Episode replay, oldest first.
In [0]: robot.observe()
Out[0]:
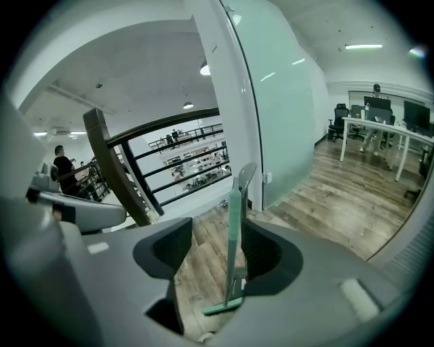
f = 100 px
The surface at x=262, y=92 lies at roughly 54.9 centimeters from the camera.
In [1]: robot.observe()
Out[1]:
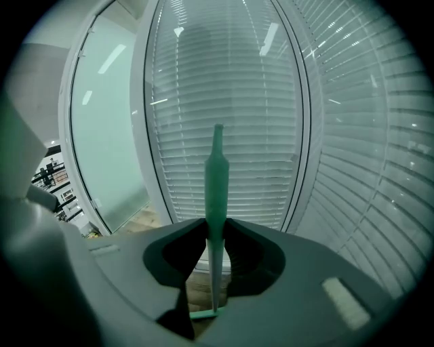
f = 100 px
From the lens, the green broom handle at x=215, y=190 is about 8.8 centimeters away.
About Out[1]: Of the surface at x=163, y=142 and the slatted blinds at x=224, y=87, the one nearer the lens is the slatted blinds at x=224, y=87.
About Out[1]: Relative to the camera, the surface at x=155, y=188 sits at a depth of 28.8 centimeters.
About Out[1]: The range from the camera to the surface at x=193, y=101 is 22.5 centimeters.
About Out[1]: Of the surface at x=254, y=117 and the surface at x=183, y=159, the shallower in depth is the surface at x=254, y=117.
